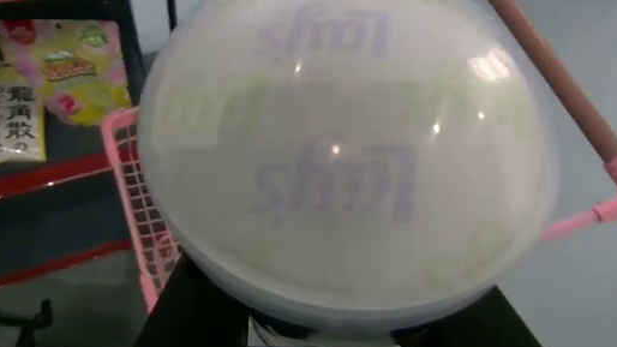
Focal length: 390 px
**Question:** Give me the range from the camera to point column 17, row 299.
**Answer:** Approx. 38.9 in.

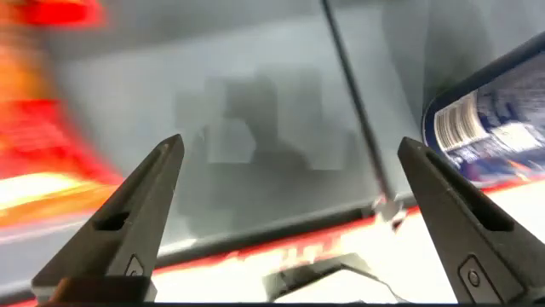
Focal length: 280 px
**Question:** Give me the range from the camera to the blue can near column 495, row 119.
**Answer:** Approx. 4.9 in.

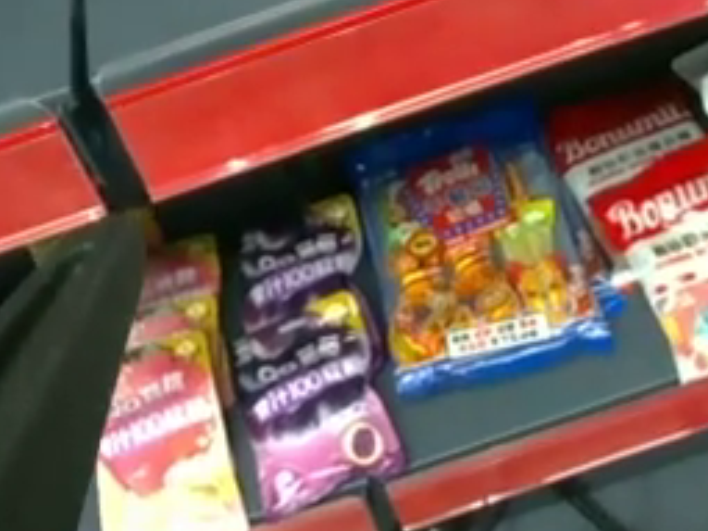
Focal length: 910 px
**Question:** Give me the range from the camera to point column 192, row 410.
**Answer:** Approx. 27.1 in.

